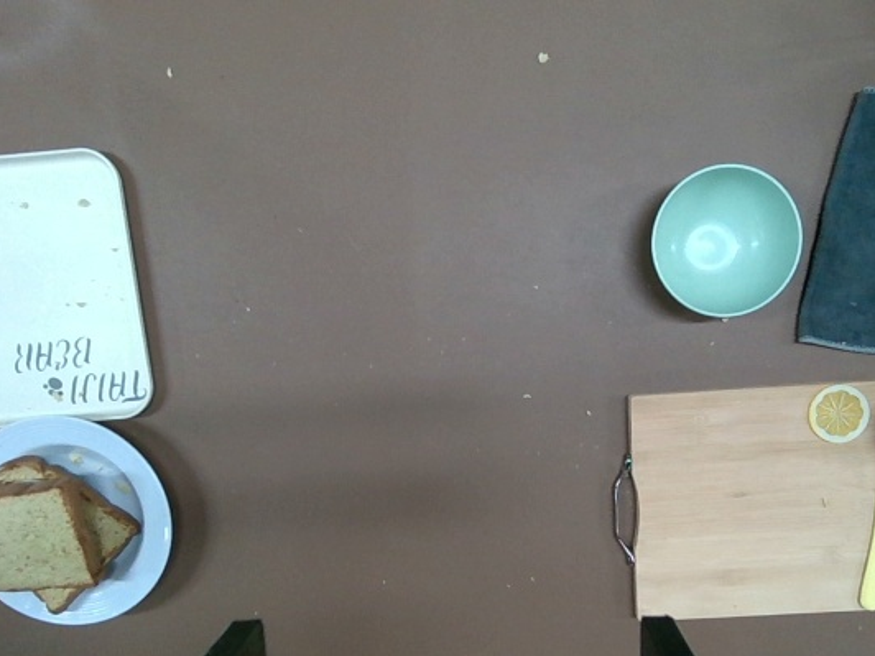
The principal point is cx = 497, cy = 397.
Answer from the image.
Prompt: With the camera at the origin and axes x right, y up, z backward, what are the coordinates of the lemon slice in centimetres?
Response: (33.5, -1.4, -61.9)

